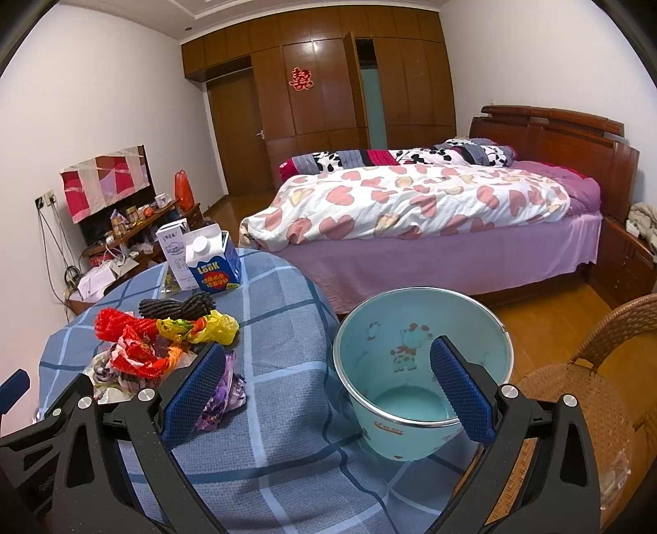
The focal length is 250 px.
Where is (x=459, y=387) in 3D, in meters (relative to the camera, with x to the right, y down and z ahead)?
(0.049, 0.043, 0.077)

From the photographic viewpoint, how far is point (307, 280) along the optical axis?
396 millimetres

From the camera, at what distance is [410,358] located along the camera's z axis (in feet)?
1.36

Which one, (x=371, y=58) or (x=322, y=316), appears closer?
(x=322, y=316)

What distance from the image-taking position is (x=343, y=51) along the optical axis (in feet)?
7.74

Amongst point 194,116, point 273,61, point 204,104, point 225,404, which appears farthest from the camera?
point 204,104

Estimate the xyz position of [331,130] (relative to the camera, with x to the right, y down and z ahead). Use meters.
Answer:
(0.084, -1.797, 2.947)

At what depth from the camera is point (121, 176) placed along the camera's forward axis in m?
1.35

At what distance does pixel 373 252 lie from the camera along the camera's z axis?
0.85 meters

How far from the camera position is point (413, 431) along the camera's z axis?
0.20 meters

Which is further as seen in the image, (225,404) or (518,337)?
(518,337)

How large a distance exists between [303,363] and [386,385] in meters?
0.26

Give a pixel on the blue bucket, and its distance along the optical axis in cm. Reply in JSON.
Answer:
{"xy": [423, 370], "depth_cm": 41.8}

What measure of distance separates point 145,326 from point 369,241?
2.330 ft

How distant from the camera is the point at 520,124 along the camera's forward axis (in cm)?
147.8

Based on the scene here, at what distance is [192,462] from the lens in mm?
158

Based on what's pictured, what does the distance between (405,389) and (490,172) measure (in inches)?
53.30

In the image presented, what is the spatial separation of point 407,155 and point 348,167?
435mm
